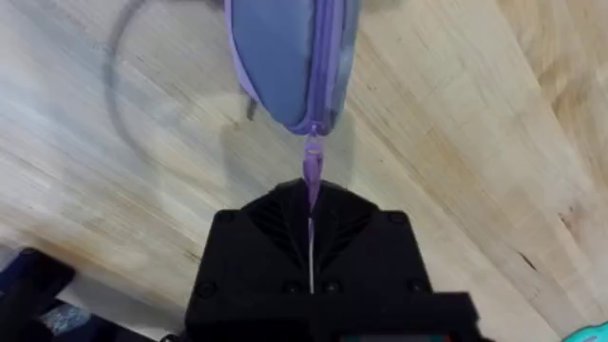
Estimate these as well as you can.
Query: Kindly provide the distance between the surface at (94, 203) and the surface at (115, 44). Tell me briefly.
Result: Close to 13.4cm.
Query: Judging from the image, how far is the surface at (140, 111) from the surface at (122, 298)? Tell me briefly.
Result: Close to 19.7cm.
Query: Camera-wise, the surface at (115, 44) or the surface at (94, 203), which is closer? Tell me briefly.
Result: Looks like the surface at (115, 44).
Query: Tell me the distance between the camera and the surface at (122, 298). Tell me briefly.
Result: 33.9cm from the camera.
